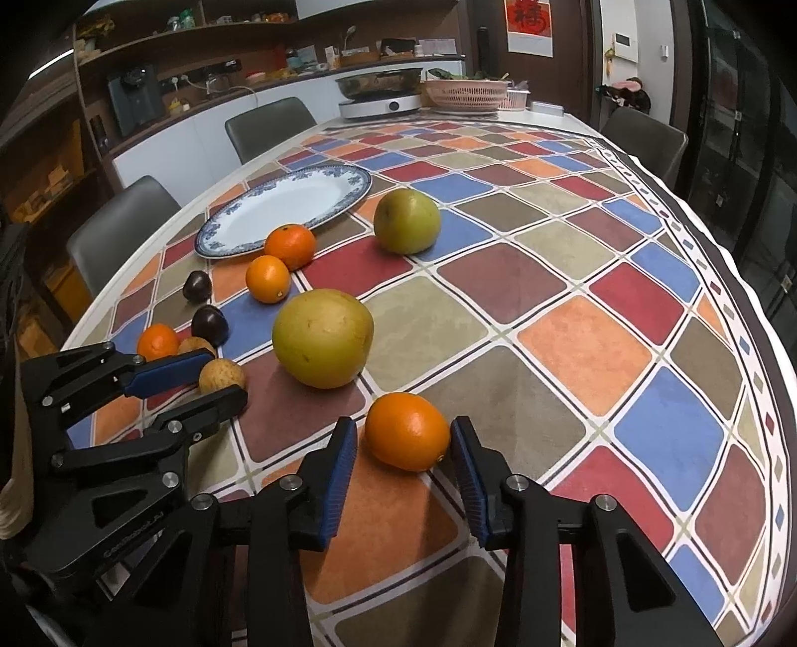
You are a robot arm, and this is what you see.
> Not the length, the width: how wide is the orange?
[A] 6.6 centimeters [B] 3.4 centimeters [C] 12.9 centimeters
[B] 3.4 centimeters
> Depth estimate for the pan, please.
[A] 29.9 centimeters [B] 42.2 centimeters [C] 59.6 centimeters [D] 21.2 centimeters
[C] 59.6 centimeters
> Of the orange and the chequered cloth, which has the smaller depth?
[A] the chequered cloth [B] the orange
[B] the orange
> How far from the camera would you say the pink basket is?
[A] 55.1 centimeters [B] 25.5 centimeters [C] 119.0 centimeters
[A] 55.1 centimeters
> Estimate, in the real 3D scene, the distance from the chequered cloth at pixel [582, 343] to the pink basket at pixel [469, 91].
[A] 73.3 centimeters [B] 34.0 centimeters
[A] 73.3 centimeters
